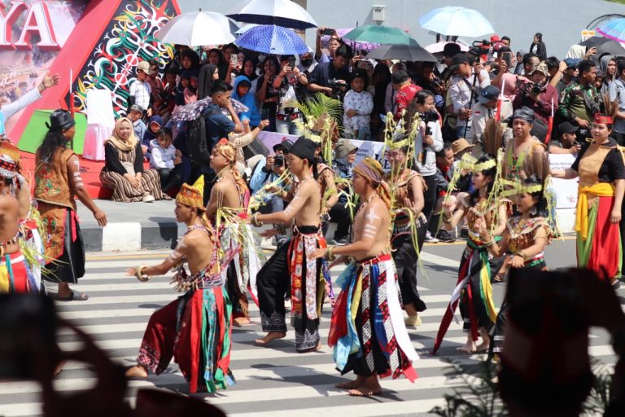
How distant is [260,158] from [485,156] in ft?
18.9

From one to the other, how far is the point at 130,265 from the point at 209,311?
4802 millimetres

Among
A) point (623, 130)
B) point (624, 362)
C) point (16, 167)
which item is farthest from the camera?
point (623, 130)

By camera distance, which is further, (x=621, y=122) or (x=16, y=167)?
(x=621, y=122)

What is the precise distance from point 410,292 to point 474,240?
111 cm

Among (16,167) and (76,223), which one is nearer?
(16,167)

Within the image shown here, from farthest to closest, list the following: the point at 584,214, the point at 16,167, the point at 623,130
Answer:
1. the point at 623,130
2. the point at 584,214
3. the point at 16,167

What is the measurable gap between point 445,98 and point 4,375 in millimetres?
14633

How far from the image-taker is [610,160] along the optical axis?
34.4ft

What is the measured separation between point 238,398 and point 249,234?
6.92 feet

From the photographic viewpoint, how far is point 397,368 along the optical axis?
24.0ft

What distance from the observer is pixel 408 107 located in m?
12.7

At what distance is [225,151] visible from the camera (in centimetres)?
904

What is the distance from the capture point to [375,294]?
7.37 meters

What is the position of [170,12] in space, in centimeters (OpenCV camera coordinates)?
(-240, -331, 1758)

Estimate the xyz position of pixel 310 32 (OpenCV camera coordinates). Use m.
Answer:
(-0.05, -4.20, 24.89)

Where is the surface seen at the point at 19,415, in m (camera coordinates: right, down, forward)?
(-1.79, 1.27, 6.35)

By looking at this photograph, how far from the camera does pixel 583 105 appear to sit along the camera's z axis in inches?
619

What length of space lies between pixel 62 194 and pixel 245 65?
22.2ft

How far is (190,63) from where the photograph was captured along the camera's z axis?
15.7m

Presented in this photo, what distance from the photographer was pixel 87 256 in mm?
12219

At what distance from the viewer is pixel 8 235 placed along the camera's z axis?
7.17 meters

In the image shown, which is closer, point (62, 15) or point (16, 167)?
point (16, 167)
